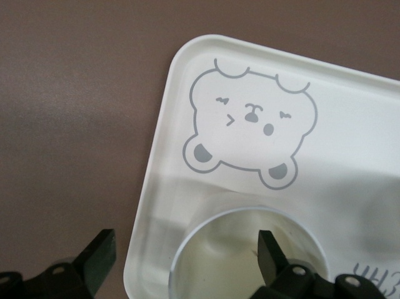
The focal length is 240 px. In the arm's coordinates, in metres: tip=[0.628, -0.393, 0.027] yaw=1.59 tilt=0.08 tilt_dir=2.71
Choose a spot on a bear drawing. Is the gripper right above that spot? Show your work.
Bear drawing: at (250, 128)
Going straight down, the gripper lands at: (186, 243)
Error right in the image ≈ 0.051 m
Error up in the image ≈ 0.080 m
Image right, in the arm's axes = (cos(yaw), sin(yaw)) = (cos(1.59), sin(1.59)) = (-0.019, 1.000)
Image up, in the arm's axes = (-sin(yaw), cos(yaw)) = (-1.000, -0.019)
Move = error right * image right + error up * image up = 0.051 * (-0.019, 1.000) + 0.080 * (-1.000, -0.019) = (-0.081, 0.049) m
Target = tip + move = (0.628, -0.393) + (-0.081, 0.049) = (0.547, -0.344) m
Length of the move = sqrt((-0.081)^2 + 0.049^2) = 0.095 m
Lined up (within 0.02 m)? 0.095 >= 0.02, so no
